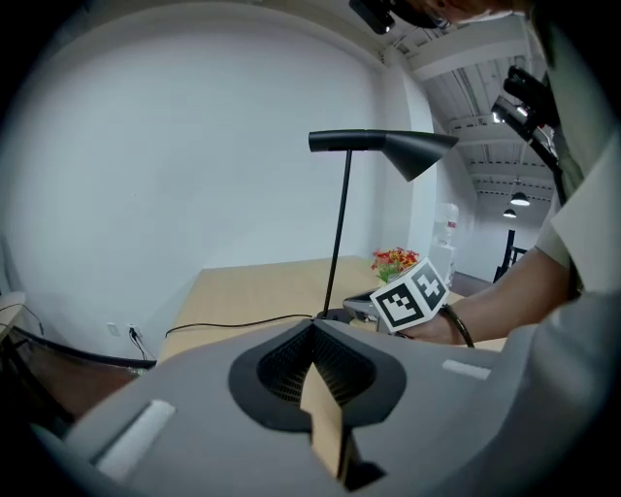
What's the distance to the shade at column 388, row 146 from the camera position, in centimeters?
21.9 cm
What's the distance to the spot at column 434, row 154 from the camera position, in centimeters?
17.4 cm
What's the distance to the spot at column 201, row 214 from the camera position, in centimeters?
56.5 cm
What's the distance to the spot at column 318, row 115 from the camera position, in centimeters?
70.0 cm
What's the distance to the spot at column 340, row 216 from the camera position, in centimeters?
28.6 cm
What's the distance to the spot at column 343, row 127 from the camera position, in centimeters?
78.9 cm
